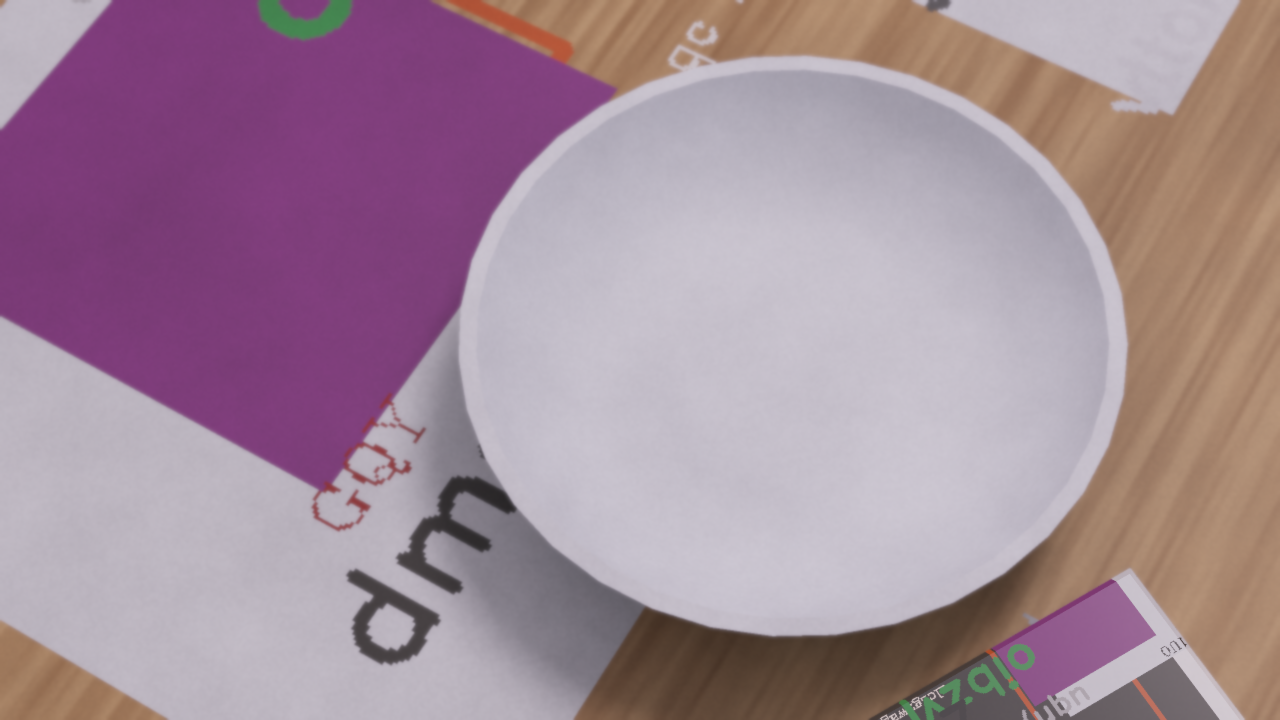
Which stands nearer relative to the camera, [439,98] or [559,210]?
[559,210]

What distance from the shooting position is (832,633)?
37.5cm

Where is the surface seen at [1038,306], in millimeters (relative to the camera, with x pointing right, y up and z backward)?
(70, 9, -415)

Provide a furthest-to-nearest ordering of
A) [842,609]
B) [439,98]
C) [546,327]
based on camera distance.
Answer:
[439,98]
[546,327]
[842,609]

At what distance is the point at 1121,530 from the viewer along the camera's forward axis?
0.406m

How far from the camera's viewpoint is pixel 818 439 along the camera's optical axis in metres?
0.412

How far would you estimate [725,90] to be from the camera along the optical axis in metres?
0.430

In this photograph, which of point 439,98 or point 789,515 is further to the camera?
point 439,98

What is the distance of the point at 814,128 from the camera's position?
1.418 feet

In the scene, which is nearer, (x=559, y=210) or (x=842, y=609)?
(x=842, y=609)

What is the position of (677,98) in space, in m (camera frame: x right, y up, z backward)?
(0.007, 0.047, -0.428)

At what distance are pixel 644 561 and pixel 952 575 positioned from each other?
51 millimetres

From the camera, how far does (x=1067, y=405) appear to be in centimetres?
40.1

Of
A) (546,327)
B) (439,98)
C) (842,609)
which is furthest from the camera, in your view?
(439,98)

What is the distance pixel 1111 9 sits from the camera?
1.506 feet

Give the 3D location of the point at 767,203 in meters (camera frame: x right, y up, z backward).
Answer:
(0.023, 0.029, -0.434)

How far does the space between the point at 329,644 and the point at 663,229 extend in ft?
0.316

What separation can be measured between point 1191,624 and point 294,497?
0.508ft

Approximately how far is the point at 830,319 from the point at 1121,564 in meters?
0.067

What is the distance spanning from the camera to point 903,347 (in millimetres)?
420

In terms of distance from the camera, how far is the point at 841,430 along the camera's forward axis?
41.2 cm

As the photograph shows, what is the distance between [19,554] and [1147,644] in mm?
221
